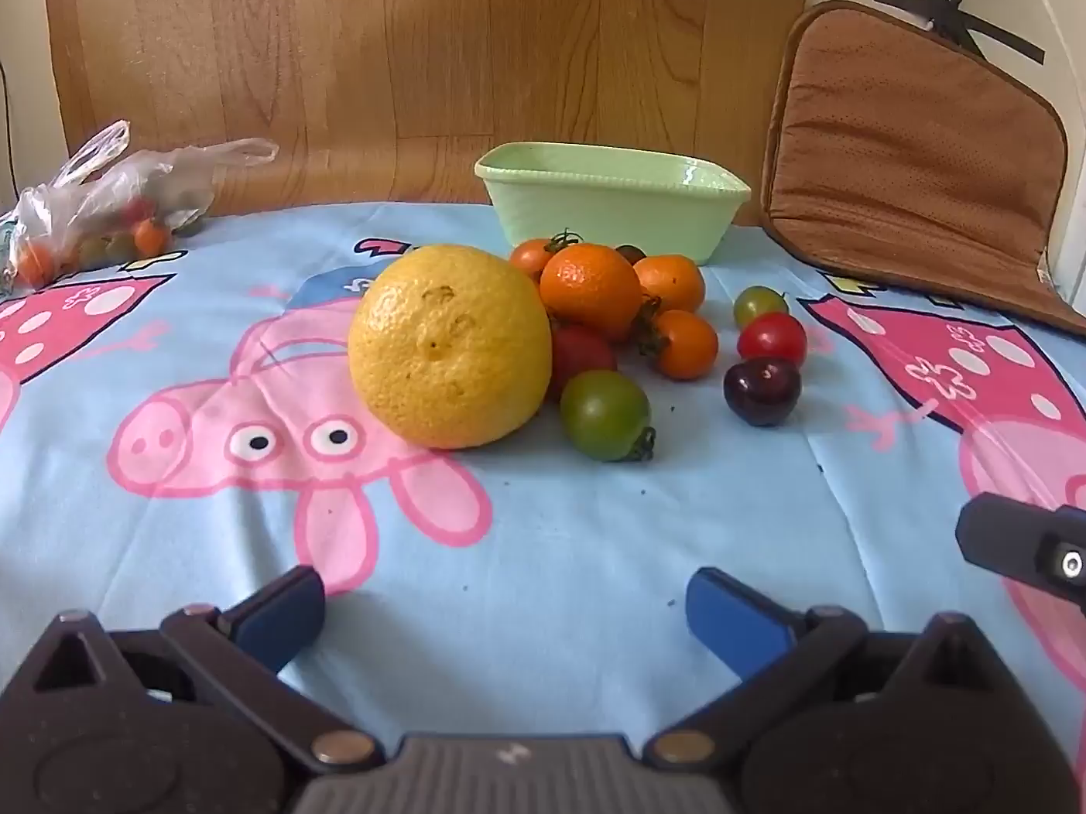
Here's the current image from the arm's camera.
Query: If the camera wanted to lean toward the cartoon-print cloth seen at (131, 444), which way would it lean, right or left?
Result: left
Query: Hit the brown cushion seen at (913, 165) from its right side, as seen in the image: would it move toward the picture's middle?
Result: yes
